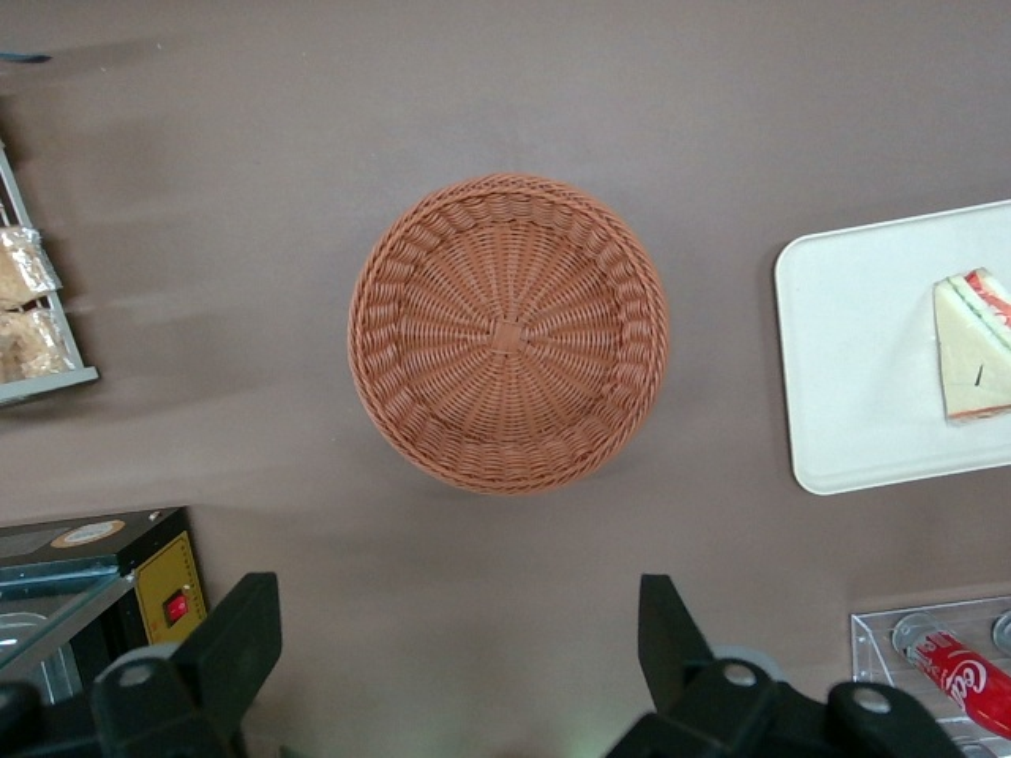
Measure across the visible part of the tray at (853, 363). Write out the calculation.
Actual size ≈ 26.7 cm
Edges: (890, 221), (915, 479)
Apparent size = √((915 − 890)² + (479 − 221)²) = 259 px
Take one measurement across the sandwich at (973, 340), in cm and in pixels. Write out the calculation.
Actual size ≈ 14.5 cm
Edges: (969, 271), (979, 417)
Apparent size = √((979 − 969)² + (417 − 271)²) = 146 px
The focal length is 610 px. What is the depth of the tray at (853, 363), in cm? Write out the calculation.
Distance = focal length × actual size ÷ apparent size = 610 × 26.7 ÷ 259 = 62.9 cm
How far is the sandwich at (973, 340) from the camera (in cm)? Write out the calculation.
Distance = focal length × actual size ÷ apparent size = 610 × 14.5 ÷ 146 = 60.6 cm
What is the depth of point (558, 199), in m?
0.538
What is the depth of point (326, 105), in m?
0.577
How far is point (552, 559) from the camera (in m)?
0.656
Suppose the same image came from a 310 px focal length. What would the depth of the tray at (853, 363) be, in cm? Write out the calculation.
Distance = focal length × actual size ÷ apparent size = 310 × 26.7 ÷ 259 = 32.0 cm
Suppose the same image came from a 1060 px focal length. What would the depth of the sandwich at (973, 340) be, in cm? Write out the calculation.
Distance = focal length × actual size ÷ apparent size = 1060 × 14.5 ÷ 146 = 105.3 cm
